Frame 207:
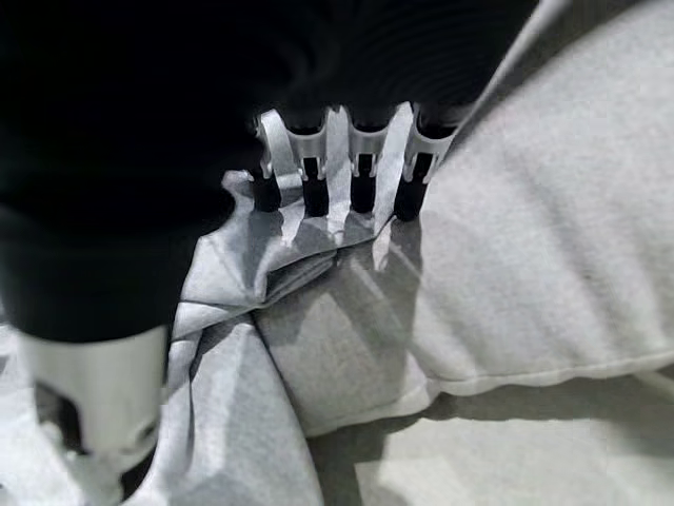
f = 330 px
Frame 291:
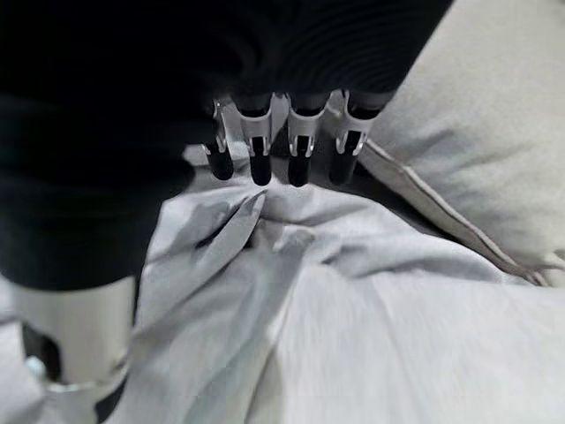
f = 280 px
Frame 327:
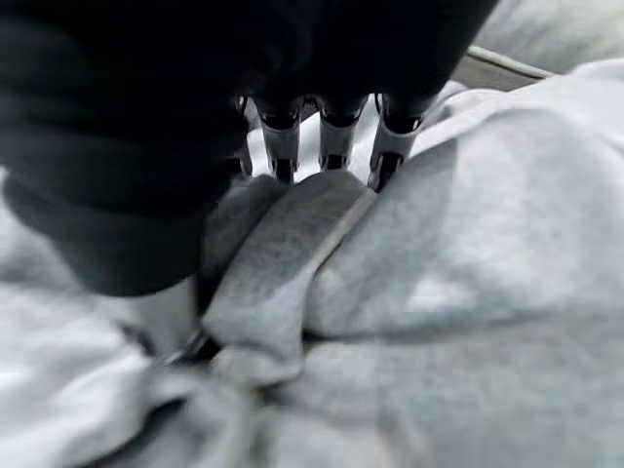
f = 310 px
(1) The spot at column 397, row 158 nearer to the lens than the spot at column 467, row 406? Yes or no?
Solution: no
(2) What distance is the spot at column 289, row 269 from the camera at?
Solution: about 7.9 centimeters
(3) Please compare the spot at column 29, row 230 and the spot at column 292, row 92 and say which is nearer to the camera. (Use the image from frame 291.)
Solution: the spot at column 29, row 230
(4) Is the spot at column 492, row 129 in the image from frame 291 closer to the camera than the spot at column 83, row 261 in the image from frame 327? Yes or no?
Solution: no
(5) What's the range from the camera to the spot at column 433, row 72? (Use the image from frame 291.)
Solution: about 21.5 centimeters
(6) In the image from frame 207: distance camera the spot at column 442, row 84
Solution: about 7.3 centimeters
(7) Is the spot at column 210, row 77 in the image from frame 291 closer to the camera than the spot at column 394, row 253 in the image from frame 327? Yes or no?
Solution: yes
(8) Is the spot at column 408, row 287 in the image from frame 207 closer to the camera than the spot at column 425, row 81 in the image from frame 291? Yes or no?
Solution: yes
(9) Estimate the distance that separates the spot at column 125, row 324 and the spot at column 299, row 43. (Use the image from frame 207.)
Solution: about 5.6 centimeters
